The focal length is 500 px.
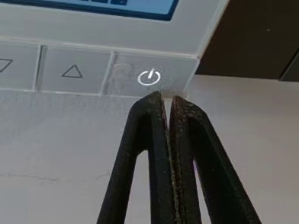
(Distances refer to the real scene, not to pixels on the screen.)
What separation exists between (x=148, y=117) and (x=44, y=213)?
9.4cm

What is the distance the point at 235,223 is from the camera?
9.6cm

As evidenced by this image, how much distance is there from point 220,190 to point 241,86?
56 mm

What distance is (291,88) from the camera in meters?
0.159

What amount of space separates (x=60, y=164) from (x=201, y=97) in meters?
0.053

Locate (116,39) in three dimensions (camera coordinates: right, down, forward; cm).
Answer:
(-0.7, -1.5, 10.4)

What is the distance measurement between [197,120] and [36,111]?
0.054 meters

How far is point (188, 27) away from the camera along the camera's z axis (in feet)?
0.344

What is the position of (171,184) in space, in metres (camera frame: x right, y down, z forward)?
(0.004, 0.015, 0.100)

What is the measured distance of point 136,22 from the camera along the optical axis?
0.102 metres

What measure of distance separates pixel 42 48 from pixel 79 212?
0.349 feet

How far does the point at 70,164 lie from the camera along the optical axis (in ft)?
0.556

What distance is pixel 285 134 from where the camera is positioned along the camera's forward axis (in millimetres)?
179

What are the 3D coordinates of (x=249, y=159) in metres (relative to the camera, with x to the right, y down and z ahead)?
(0.037, 0.018, 0.187)

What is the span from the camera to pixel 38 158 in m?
0.164

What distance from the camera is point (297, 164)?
198 mm

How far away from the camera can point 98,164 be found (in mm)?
172
